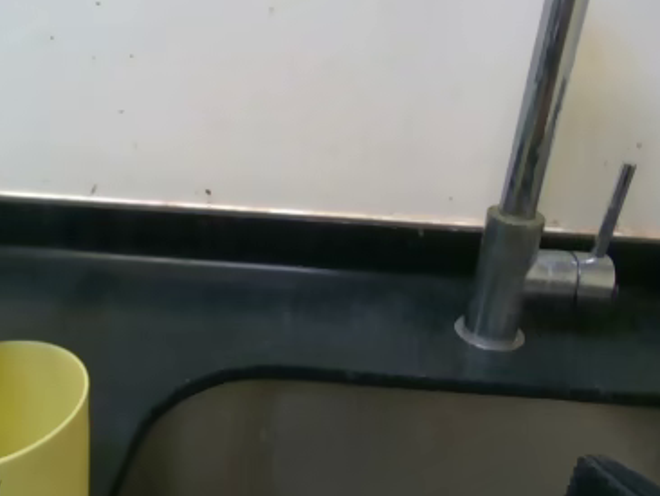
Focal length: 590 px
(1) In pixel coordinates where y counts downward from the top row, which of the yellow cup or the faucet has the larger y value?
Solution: the yellow cup
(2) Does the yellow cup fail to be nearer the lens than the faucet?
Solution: no
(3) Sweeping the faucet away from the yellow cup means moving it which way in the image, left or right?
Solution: right
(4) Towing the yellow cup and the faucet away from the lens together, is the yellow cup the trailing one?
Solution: yes
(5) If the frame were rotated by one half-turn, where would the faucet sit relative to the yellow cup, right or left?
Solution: left
